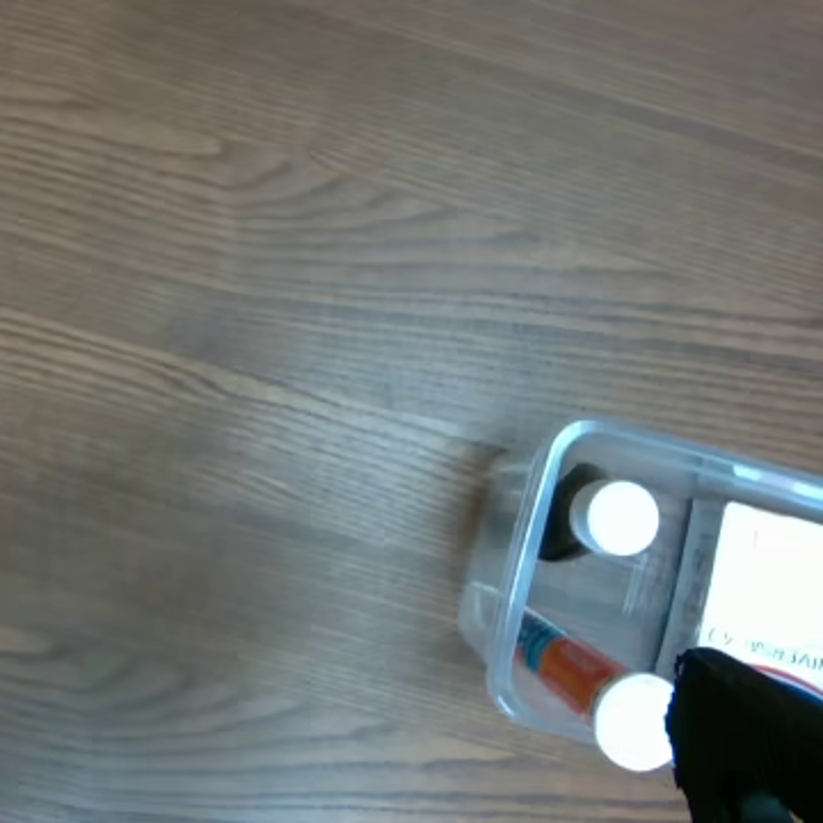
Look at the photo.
Sideways move to line up with the container at x=622, y=602, please. [inches] Just the number. Positive means right. +6.7
Sideways move to line up with the white cap at x=627, y=718, please. [inches] Just the number. Positive means right. +4.4
How far do you have to raise or lower the gripper, in its own frame, to point straight at the white cap at x=627, y=718? [inches] Just the number. Positive means down. +5.6
How far past the fingertips, in the pointing direction, is the white cap at x=627, y=718? [inches] Just the number. 4.7
